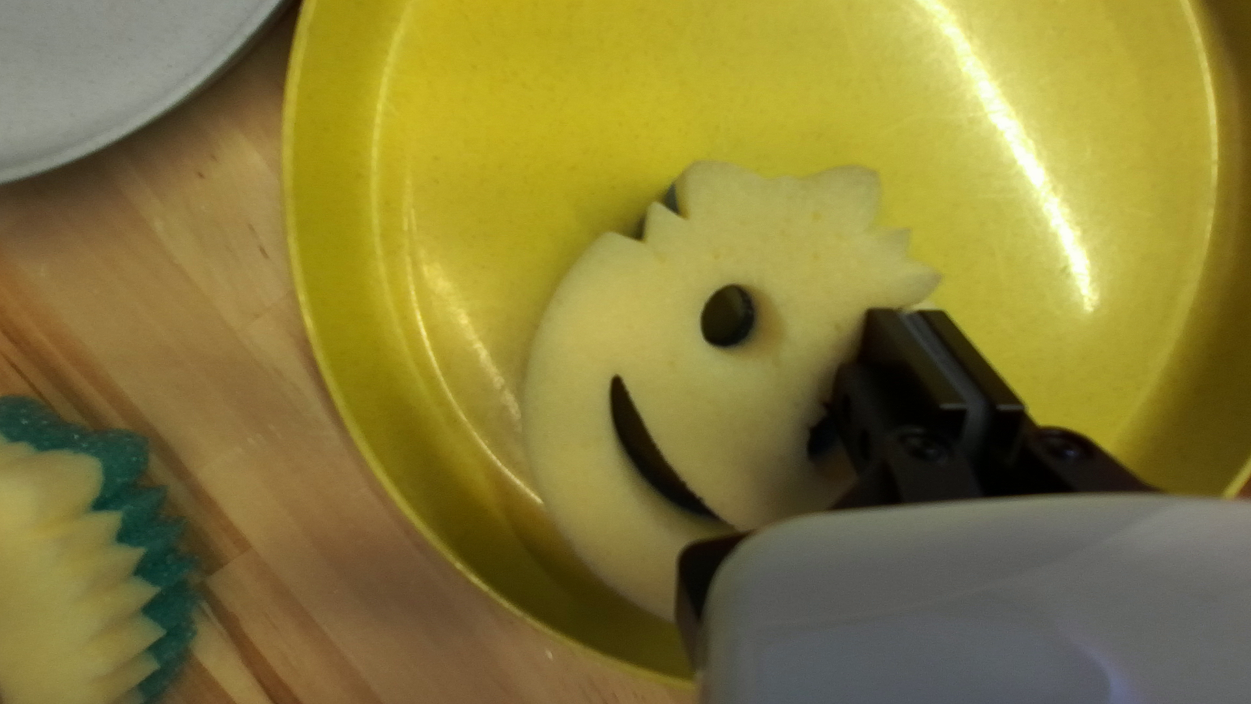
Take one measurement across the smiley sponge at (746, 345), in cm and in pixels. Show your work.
Physical size: about 9.8 cm
Opposite edges: (546, 505), (893, 229)
Size in pixels = sqrt((893 - 546)^2 + (505 - 229)^2) = 443 px
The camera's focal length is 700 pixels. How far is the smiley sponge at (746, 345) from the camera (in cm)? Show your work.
Distance = focal length * physical size / size in pixels = 700 * 9.8 / 443 = 15.5 cm
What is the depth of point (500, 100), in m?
0.176
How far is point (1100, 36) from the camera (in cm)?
17.5
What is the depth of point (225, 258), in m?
0.185
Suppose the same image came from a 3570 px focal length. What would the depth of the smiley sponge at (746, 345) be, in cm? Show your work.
Distance = focal length * physical size / size in pixels = 3570 * 9.8 / 443 = 79.0 cm
